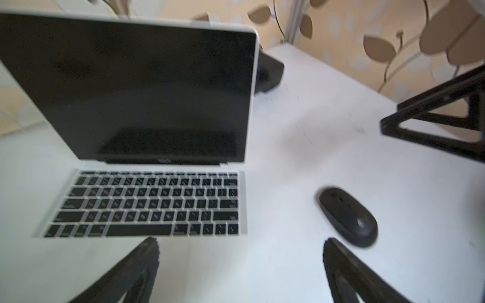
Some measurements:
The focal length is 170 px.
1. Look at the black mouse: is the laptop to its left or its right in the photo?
left
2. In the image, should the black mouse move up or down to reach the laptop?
up
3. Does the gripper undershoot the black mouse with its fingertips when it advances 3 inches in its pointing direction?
yes
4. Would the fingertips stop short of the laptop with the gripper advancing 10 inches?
no
